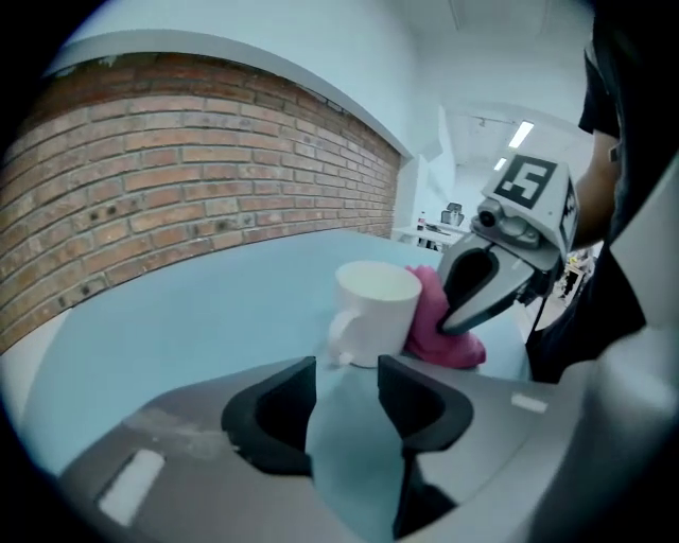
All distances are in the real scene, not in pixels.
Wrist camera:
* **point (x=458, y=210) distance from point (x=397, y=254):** 264.8cm
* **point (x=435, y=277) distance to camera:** 14.7cm
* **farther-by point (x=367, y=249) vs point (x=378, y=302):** 44.3cm
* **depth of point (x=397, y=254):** 53.3cm
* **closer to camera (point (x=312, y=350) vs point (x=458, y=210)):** Point (x=312, y=350)
